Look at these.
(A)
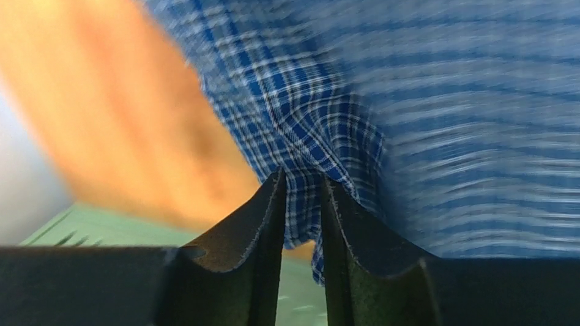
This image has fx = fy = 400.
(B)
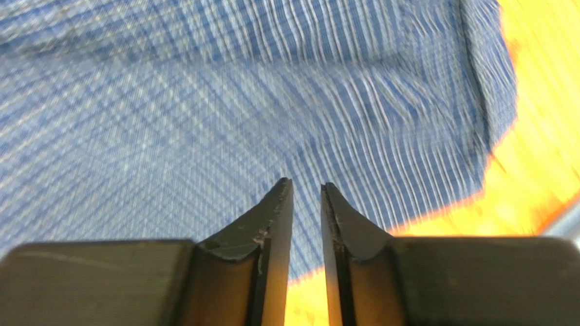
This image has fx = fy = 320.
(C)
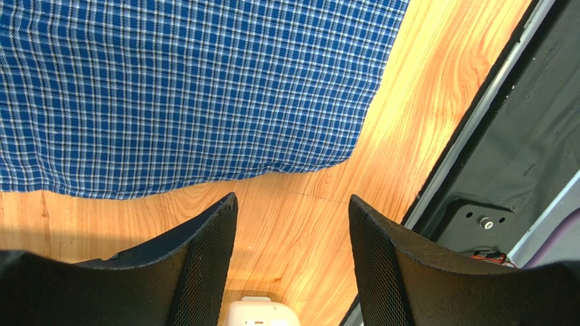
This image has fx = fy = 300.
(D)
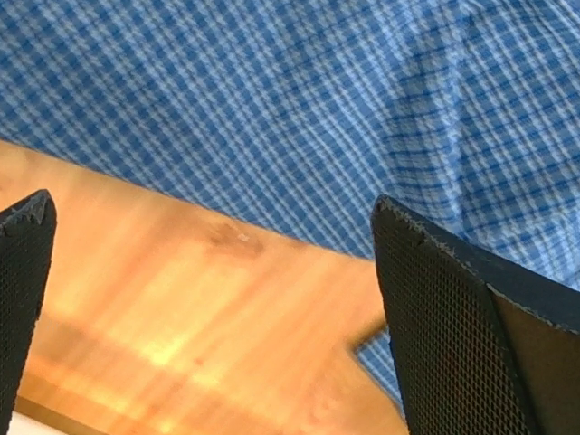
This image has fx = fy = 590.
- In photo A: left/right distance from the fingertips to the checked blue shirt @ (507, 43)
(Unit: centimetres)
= right: 6
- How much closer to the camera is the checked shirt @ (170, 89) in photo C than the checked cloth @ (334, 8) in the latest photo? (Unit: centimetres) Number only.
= 6
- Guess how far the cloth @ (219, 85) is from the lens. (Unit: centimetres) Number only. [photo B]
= 17
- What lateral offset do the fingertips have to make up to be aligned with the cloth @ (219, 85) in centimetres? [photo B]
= left: 5
